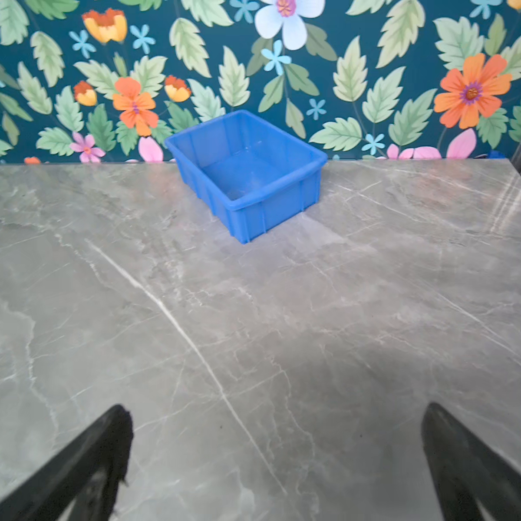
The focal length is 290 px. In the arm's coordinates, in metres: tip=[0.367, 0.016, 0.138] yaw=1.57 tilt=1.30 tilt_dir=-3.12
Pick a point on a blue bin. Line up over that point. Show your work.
Blue bin: at (249, 169)
Going straight down, the gripper lands at: (283, 501)
Offset right in the picture: about -0.028 m
Offset up in the picture: about 0.368 m
Picture right, in the arm's axes = (cos(yaw), sin(yaw)) = (cos(1.57), sin(1.57)) = (0.001, 1.000)
Picture up, in the arm's axes = (-sin(yaw), cos(yaw)) = (-1.000, 0.001)
Move = offset right * picture right + offset up * picture up = -0.028 * (0.001, 1.000) + 0.368 * (-1.000, 0.001) = (-0.368, -0.028) m
Goal = tip + move = (0.367, 0.016) + (-0.368, -0.028) = (-0.001, -0.012) m
Length of the move = sqrt((-0.368)^2 + (-0.028)^2) = 0.369 m
Lined up before moving (within 0.02 m)? 0.369 >= 0.02, so no
